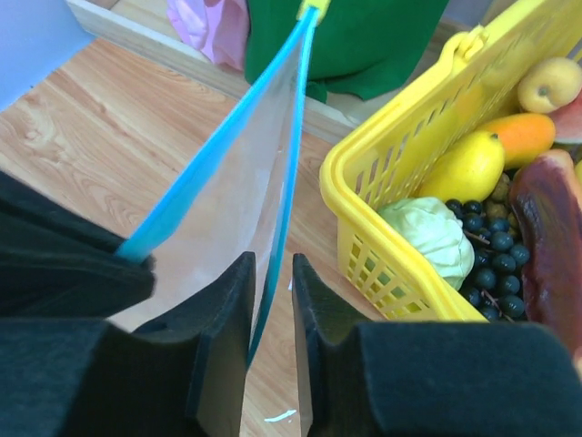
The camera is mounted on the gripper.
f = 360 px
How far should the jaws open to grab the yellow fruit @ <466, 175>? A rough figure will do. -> 6 cm
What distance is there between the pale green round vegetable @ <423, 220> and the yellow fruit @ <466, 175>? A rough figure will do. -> 11 cm
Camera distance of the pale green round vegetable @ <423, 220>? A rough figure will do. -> 29 cm
